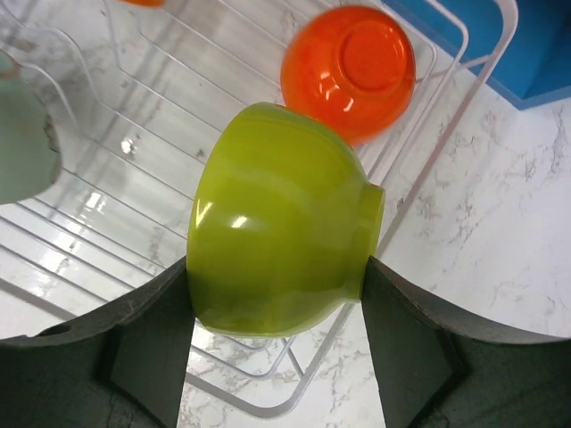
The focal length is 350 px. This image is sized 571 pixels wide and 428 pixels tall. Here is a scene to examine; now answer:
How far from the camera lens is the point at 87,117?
11.48 inches

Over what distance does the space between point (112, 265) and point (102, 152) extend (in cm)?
9.8

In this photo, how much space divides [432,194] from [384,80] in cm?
14.3

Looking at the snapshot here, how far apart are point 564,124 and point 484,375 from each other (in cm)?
41.0

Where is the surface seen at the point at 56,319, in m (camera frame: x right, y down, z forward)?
(-0.198, 0.091, 0.301)

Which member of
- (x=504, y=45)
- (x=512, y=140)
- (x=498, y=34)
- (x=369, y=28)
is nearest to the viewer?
(x=504, y=45)

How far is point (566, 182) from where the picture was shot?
0.359 metres

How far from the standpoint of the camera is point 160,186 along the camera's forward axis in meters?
0.304

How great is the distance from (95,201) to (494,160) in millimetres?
378

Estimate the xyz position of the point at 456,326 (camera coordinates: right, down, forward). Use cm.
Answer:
(3.7, 2.4, 7.4)

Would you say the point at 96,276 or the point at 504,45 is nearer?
the point at 504,45

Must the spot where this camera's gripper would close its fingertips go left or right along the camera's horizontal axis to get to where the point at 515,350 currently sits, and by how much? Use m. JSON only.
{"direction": "right", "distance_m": 0.034}

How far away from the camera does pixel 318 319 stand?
0.135 metres

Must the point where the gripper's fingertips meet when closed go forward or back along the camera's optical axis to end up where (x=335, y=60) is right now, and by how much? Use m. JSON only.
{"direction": "forward", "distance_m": 0.089}

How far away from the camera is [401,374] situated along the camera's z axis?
0.095 m

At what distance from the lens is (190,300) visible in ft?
0.417

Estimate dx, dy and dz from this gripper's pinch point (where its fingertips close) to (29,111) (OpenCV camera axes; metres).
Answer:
(-0.152, -0.083, 0.060)

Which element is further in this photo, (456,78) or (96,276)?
(456,78)

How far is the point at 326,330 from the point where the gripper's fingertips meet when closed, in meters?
0.212

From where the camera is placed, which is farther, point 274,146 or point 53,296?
point 53,296

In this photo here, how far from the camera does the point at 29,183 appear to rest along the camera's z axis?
8.41 inches

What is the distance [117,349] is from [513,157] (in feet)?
1.290

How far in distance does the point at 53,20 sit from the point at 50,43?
0.061ft

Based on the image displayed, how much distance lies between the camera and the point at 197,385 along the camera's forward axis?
1.051 ft

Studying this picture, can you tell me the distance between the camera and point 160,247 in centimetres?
30.8

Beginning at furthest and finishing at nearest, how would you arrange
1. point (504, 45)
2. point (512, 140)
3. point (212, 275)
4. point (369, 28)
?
1. point (512, 140)
2. point (369, 28)
3. point (504, 45)
4. point (212, 275)

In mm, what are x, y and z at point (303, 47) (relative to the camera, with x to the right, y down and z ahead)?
(15, -125, 259)
